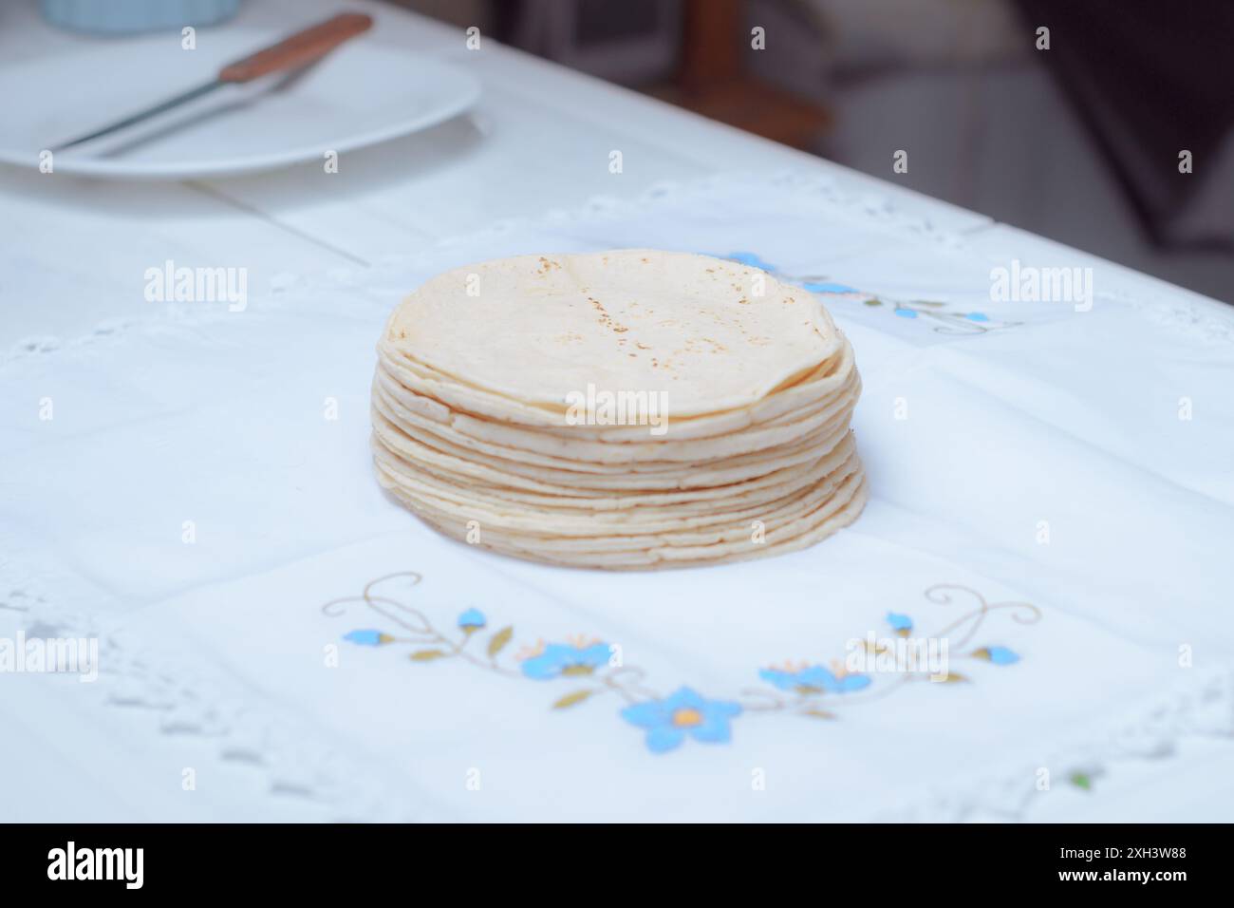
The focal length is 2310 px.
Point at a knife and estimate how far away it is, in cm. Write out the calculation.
Position in the image: (253, 66)
Endpoints: (53, 151), (369, 17)
Apparent size = √((369 - 53)² + (151 - 17)²) = 343 px
Physical size ≈ 16.0 cm
Depth = focal length × physical size / apparent size = 2310 × 16.0 / 343 = 107.8 cm
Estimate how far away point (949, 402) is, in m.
0.770
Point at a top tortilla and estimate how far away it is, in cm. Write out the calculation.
Position in the image: (616, 328)
Endpoints: (390, 324), (838, 335)
Apparent size = √((838 - 390)² + (335 - 324)²) = 448 px
Physical size ≈ 13.7 cm
Depth = focal length × physical size / apparent size = 2310 × 13.7 / 448 = 70.6 cm
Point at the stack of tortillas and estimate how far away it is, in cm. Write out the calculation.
Position in the image: (617, 409)
Endpoints: (373, 394), (847, 427)
Apparent size = √((847 - 373)² + (427 - 394)²) = 475 px
Physical size ≈ 14.0 cm
Depth = focal length × physical size / apparent size = 2310 × 14.0 / 475 = 68.1 cm
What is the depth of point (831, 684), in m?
0.619
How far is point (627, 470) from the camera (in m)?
0.668
